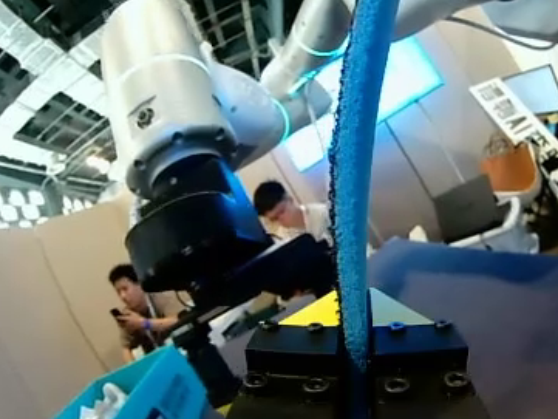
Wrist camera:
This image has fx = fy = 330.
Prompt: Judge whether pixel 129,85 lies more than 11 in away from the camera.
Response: no

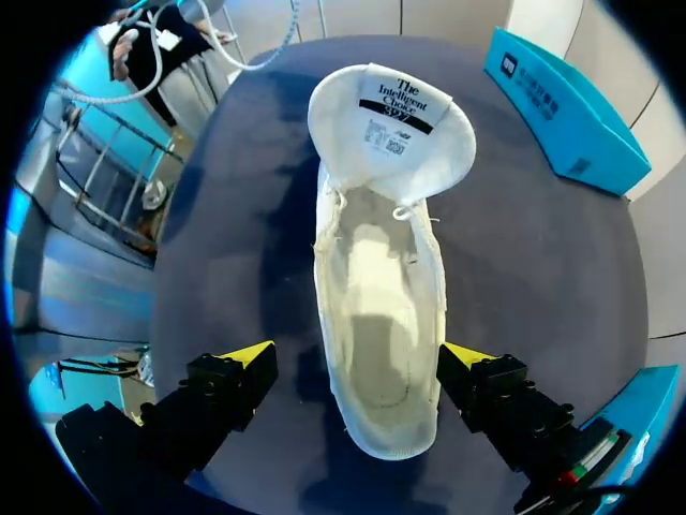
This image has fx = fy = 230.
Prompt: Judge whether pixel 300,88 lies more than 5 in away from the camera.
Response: yes

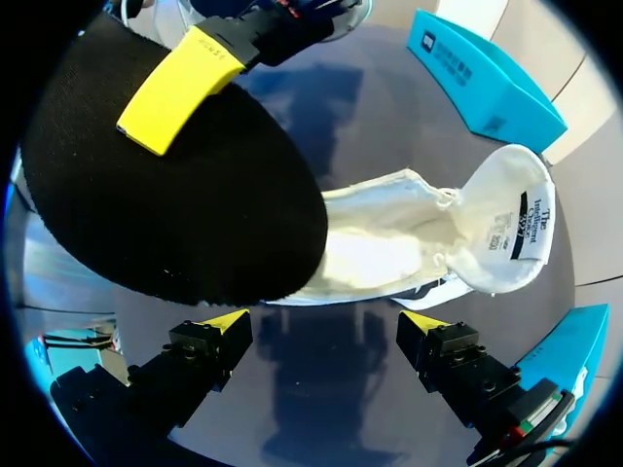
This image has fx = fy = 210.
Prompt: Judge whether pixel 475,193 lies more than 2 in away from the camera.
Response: yes

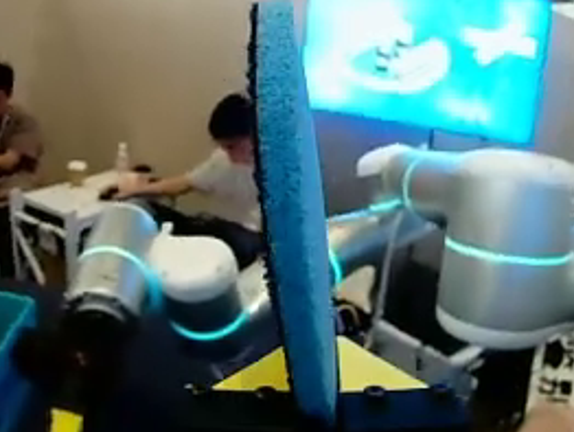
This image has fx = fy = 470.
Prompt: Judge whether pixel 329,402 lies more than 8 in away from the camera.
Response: no

